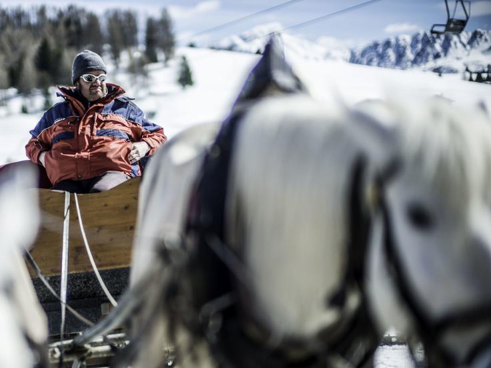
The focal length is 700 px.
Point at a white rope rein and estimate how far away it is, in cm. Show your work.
Pixel: (65, 263)
Opposite edges: (61, 341), (67, 192)
Size in pixels = √((67 − 61)² + (341 − 192)²) = 149 px
Real size ≈ 69.2 cm
Distance = focal length × real size / size in pixels = 700 × 69.2 / 149 = 325.1 cm
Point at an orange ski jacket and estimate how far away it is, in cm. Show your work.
Pixel: (91, 135)
Opposite edges: (26, 147), (161, 127)
Size in pixels = √((161 − 26)² + (147 − 127)²) = 136 px
Real size ≈ 74.3 cm
Distance = focal length × real size / size in pixels = 700 × 74.3 / 136 = 382.4 cm
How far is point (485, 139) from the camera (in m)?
1.902
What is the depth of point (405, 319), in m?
1.984
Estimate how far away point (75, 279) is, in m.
3.635
